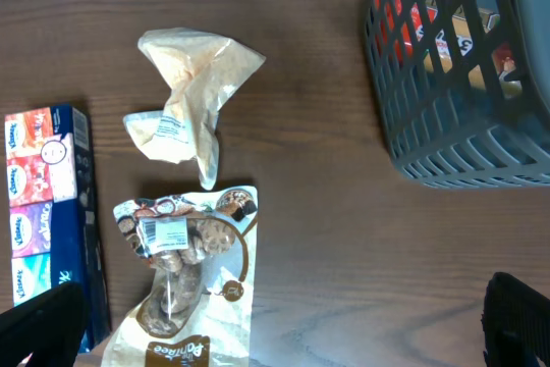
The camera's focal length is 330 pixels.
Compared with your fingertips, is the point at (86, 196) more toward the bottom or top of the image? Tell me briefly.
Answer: The point at (86, 196) is nearer the top of the image than the fingertips.
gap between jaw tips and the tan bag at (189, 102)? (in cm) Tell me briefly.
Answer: Around 29.2 cm, I'd say.
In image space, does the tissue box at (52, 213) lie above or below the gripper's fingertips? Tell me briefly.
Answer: In the photo, the tissue box at (52, 213) is above the gripper's fingertips.
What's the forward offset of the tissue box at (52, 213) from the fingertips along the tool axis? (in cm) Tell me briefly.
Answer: 22.3 cm.
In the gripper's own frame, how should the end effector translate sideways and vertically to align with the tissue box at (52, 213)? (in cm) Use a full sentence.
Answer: It's 19.8 cm left and 10.7 cm down in the gripper's frame.
